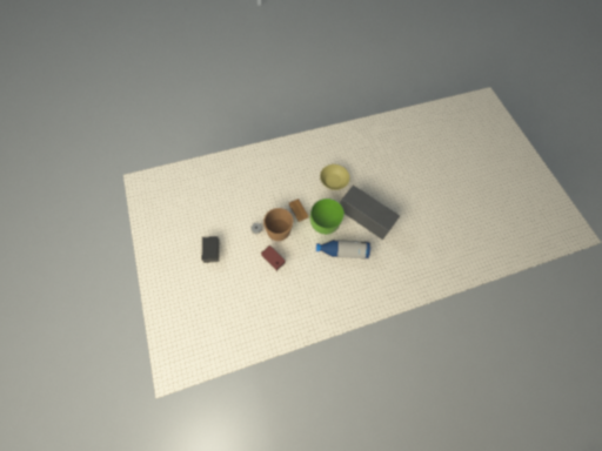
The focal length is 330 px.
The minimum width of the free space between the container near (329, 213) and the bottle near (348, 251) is 3.3 cm.
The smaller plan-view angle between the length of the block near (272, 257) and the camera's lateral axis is 45 deg.
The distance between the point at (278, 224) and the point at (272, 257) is 14.1 cm.
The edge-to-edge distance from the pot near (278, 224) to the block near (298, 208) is 3.1 cm.
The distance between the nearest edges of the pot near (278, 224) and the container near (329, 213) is 6.7 cm.
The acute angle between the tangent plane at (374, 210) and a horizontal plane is 0 deg.
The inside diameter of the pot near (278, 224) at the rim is 9.3 cm.
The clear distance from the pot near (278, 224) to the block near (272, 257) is 2.8 cm.
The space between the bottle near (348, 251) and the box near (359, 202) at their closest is 5.2 cm.
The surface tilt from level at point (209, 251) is 0 deg.
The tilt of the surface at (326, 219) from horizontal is 0 deg.
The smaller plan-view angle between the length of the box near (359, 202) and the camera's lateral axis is 37 deg.
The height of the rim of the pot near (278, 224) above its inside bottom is 7.5 cm.
